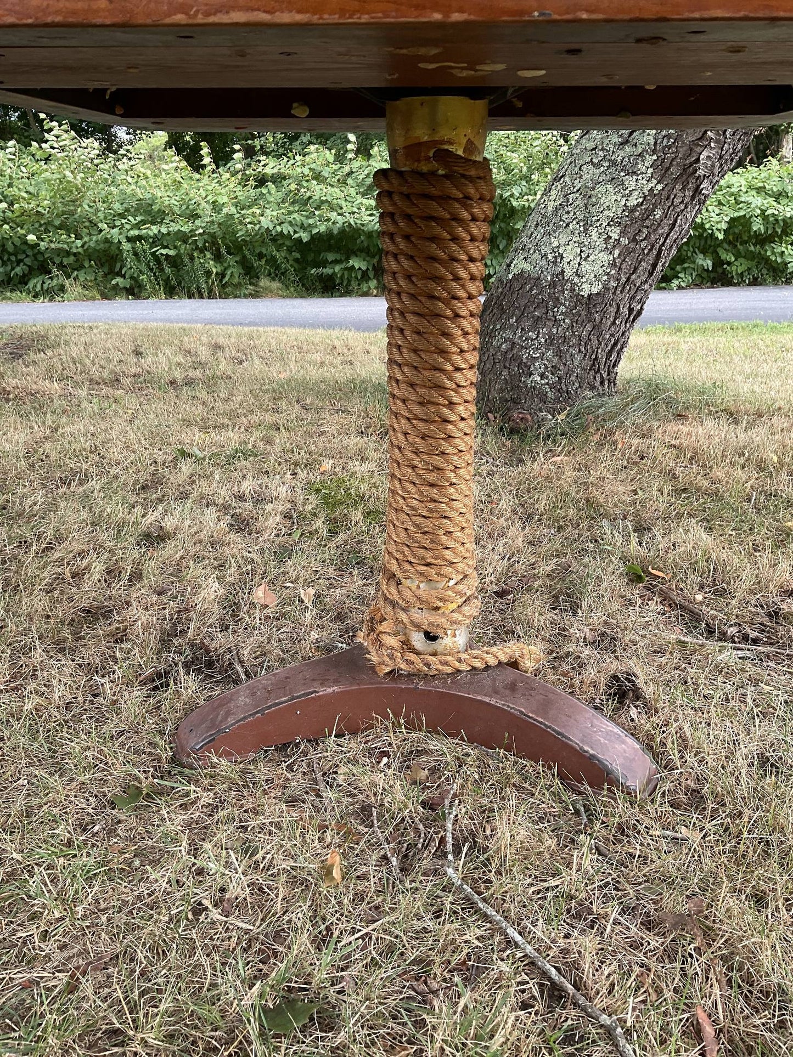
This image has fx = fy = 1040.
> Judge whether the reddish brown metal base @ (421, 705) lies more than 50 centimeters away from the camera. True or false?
true
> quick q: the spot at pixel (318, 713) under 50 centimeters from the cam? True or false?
false
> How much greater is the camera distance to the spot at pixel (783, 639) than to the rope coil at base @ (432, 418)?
approximately 26.5 centimeters
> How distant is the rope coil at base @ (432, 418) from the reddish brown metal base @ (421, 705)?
approximately 31.1 centimeters
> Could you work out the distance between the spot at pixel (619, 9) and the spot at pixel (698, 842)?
approximately 72.3 centimeters
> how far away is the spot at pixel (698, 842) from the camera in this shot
approximately 98.5 centimeters
